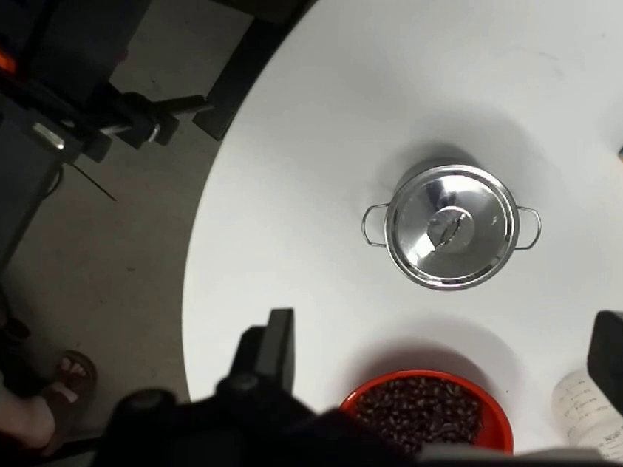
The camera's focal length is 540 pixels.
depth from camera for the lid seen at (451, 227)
Around 40.9 cm.

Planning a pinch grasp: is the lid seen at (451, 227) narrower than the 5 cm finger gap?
No.

